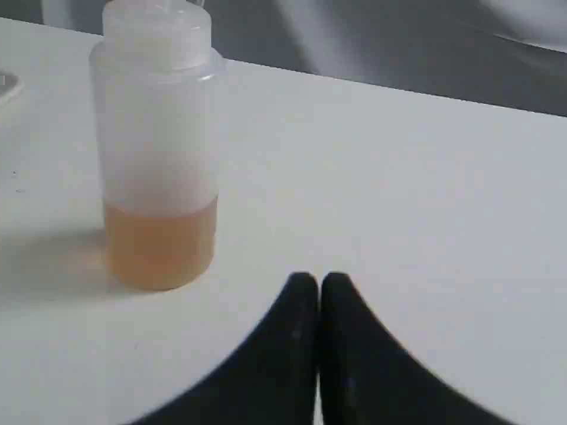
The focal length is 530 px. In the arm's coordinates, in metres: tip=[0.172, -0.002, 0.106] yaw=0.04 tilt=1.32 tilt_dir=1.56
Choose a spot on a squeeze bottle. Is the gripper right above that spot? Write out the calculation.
Squeeze bottle: at (156, 164)
Where the gripper would land: below the image
Error right in the image ≈ -0.077 m
Error up in the image ≈ 0.165 m
Image right, in the arm's axes = (cos(yaw), sin(yaw)) = (cos(0.04), sin(0.04)) = (0.999, 0.040)
Image up, in the arm's axes = (-sin(yaw), cos(yaw)) = (-0.040, 0.999)
Move = error right * image right + error up * image up = -0.077 * (0.999, 0.040) + 0.165 * (-0.040, 0.999) = (-0.084, 0.162) m
Goal = tip + move = (0.172, -0.002) + (-0.084, 0.162) = (0.088, 0.160) m
Distance to move = sqrt((-0.084)^2 + 0.162^2) = 0.182 m
Lined up (within 0.02 m)? 0.182 >= 0.02, so no
